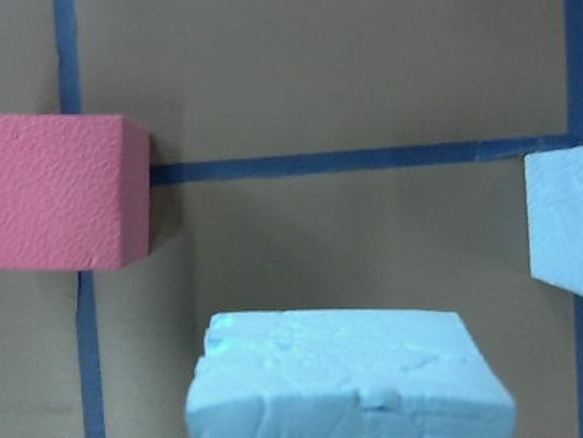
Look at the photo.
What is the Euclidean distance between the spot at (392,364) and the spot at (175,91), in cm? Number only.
23
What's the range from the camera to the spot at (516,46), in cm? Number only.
34
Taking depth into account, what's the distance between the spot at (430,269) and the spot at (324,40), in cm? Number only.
12
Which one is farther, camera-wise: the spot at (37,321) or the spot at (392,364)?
spot at (37,321)
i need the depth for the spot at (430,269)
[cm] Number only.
34
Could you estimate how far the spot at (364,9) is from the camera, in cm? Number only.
33
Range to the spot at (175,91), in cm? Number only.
33
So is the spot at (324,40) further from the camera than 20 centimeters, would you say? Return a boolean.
true
